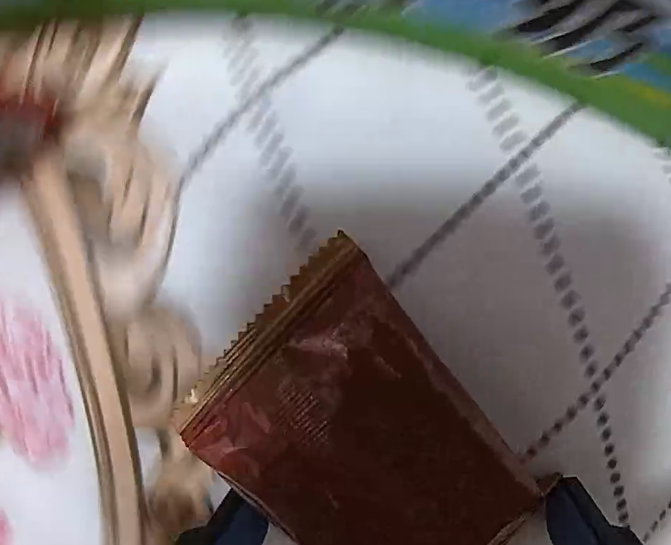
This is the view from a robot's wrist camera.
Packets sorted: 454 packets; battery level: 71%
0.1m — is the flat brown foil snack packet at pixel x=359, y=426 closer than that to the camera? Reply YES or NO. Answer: YES
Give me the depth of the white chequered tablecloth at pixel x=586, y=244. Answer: 0.096m
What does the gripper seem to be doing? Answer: Picking up or moving a small packet
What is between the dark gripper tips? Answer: A shiny wrapped packet
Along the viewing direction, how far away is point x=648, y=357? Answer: 0.094m
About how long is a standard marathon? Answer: About 42 kilometres
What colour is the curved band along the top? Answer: The curved band is green.
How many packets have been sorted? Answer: 454 packets have been sorted.
